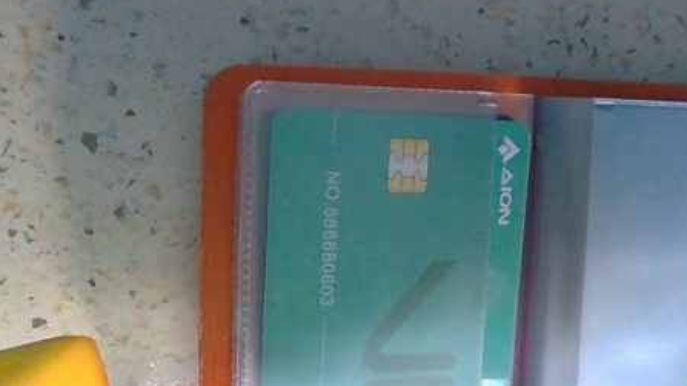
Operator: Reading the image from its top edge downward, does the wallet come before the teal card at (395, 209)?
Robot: no
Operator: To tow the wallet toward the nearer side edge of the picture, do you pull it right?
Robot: yes
